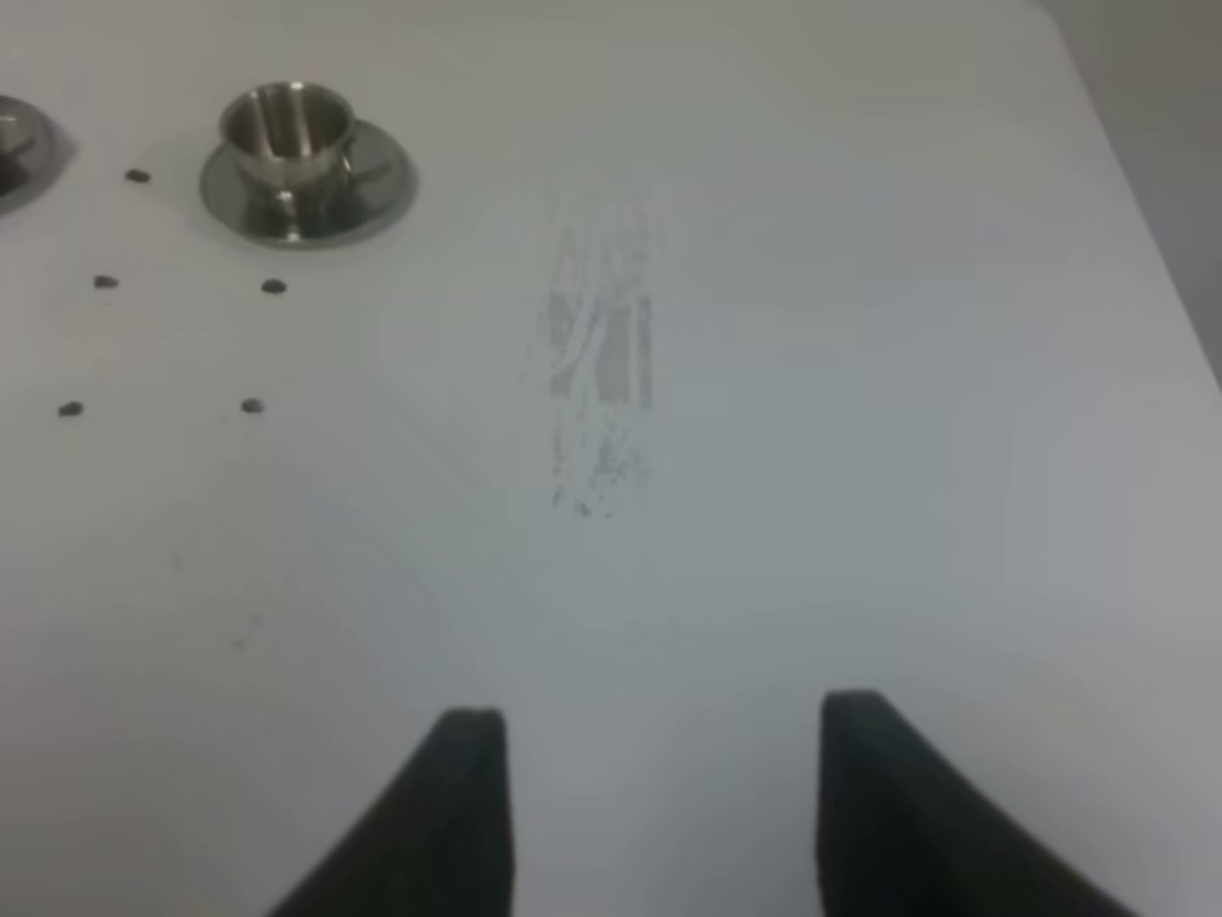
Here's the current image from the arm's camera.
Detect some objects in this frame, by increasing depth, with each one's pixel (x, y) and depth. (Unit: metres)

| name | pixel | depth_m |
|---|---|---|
| metal cup | [291, 142] | 0.537 |
| metal saucer | [380, 188] | 0.541 |

